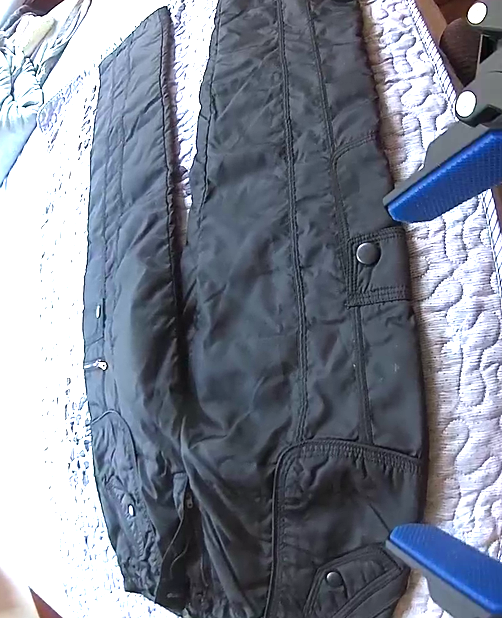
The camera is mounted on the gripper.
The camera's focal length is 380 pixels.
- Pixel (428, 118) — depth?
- About 23.1 cm from the camera.
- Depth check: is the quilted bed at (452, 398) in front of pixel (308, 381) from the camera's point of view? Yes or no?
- Yes.
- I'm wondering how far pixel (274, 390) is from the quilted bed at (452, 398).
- Around 12.7 cm, point to point.
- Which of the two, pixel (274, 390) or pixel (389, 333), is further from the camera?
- Pixel (274, 390), it's more distant.
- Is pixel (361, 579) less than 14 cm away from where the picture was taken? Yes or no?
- No.
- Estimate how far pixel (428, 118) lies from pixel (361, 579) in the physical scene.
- About 34.0 cm apart.
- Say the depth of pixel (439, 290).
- Maybe 21.4 cm.
